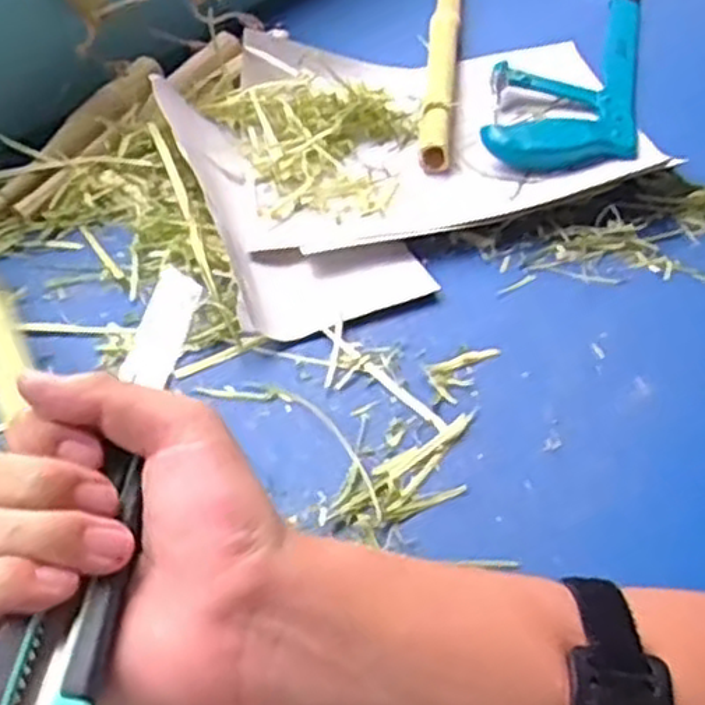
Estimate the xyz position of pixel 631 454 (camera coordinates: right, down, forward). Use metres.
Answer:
(0.148, 0.054, 0.469)

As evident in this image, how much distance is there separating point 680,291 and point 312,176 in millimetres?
254

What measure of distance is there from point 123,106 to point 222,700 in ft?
1.566

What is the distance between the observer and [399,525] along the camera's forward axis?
437 mm

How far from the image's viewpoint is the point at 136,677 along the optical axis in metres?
0.281

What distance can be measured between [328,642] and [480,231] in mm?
357

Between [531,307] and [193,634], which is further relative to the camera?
[531,307]

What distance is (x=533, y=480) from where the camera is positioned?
0.457 m

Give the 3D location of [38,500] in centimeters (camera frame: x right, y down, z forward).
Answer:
(-9.9, 4.7, 29.1)

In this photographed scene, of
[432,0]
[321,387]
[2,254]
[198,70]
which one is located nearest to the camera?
[321,387]

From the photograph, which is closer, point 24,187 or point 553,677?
point 553,677

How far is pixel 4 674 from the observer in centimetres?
27.1

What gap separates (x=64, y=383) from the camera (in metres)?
0.307

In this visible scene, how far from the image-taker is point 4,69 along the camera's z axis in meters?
0.639

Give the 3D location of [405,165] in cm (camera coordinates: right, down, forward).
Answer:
(3.8, -13.2, 63.9)

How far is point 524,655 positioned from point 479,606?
0.070ft

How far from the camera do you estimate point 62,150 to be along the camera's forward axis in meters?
0.636

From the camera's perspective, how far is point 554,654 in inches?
11.68

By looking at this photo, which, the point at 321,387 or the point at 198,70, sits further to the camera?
the point at 198,70

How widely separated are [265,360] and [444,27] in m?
0.367

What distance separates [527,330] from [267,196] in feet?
0.670

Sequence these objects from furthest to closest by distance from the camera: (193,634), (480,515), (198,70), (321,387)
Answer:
(198,70) → (321,387) → (480,515) → (193,634)

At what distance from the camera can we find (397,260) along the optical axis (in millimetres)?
570
